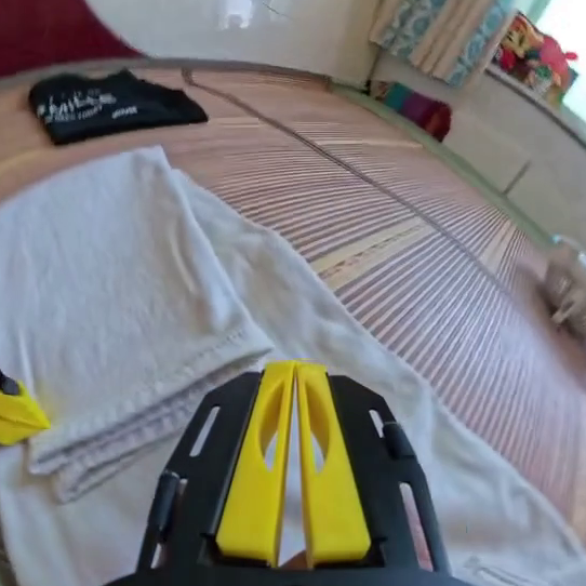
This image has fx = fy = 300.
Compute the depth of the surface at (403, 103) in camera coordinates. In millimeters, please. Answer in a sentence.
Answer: The range from the camera to the surface at (403, 103) is 1826 millimeters.
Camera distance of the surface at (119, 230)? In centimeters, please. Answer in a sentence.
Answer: The camera sees the surface at (119, 230) at a depth of 31.2 centimeters.
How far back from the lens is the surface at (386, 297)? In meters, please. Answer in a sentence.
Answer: In camera coordinates, the surface at (386, 297) has a depth of 0.430 meters.
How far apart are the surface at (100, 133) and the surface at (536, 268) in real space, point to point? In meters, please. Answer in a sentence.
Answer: From the surface at (100, 133) to the surface at (536, 268) it is 1.396 meters.
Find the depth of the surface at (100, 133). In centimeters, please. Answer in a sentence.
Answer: The surface at (100, 133) appears at a camera distance of 57.4 centimeters.
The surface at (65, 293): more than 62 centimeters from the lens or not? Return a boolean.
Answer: False
